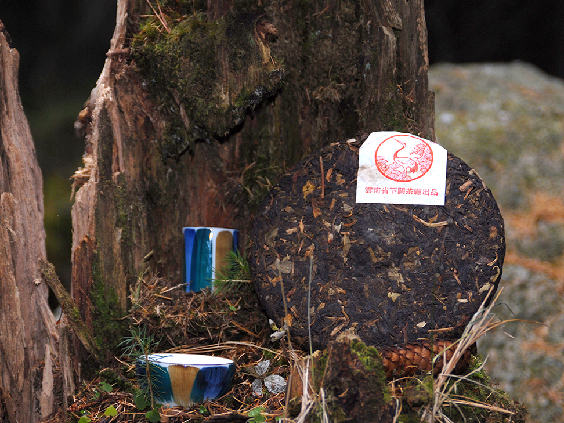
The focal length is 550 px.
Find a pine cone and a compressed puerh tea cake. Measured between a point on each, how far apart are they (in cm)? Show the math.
Pine cone: at (420, 358), depth ≈ 39.2 cm
Compressed puerh tea cake: at (373, 254), depth ≈ 42.9 cm
Gap across the image ≈ 7.5 cm
Depth gap = 42.9 − 39.2 = 3.7 cm
Straight-line distance = √(gap across the image² + depth gap²) = √(7.5² + 3.7²) = 8.4 cm
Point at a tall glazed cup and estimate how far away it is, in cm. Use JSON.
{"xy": [206, 254], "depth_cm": 49.7}
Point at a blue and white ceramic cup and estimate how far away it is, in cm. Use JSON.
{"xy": [185, 376], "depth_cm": 39.3}
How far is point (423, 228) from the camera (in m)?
0.427
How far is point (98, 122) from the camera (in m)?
0.472
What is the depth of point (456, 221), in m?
0.426
